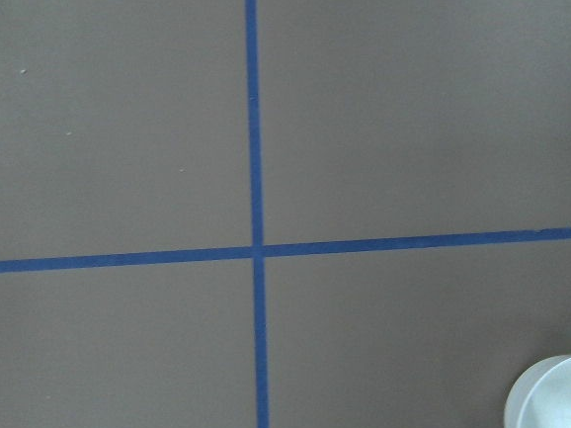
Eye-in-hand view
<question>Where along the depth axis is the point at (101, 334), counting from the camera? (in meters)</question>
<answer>0.380m</answer>
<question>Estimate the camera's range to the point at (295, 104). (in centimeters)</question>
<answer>40.1cm</answer>
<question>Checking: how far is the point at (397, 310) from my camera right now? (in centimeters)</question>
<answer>38.4cm</answer>
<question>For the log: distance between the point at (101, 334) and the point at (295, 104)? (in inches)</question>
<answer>10.1in</answer>
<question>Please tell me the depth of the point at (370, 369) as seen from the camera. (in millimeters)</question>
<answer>379mm</answer>
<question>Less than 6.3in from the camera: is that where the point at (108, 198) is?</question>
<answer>no</answer>
